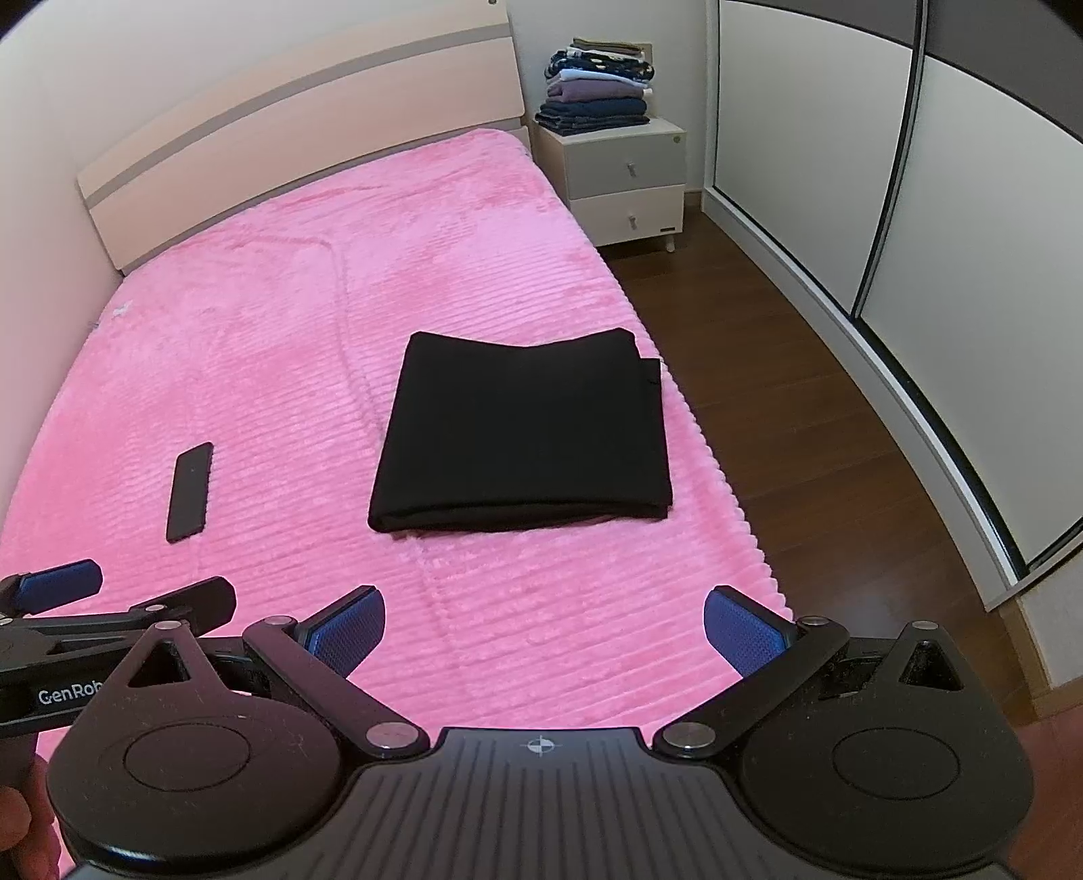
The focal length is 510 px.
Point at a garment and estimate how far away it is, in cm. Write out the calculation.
Pixel: (521, 434)
Opposite edges: (387, 433), (663, 427)
Span in the image = sqrt((663 - 387)**2 + (433 - 427)**2) = 276 px
Real span ~ 33.2 cm
Depth = focal length * real span / span in the image = 510 * 33.2 / 276 = 61.3 cm
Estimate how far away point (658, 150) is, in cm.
127.7
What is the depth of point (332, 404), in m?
0.69
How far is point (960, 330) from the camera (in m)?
0.82
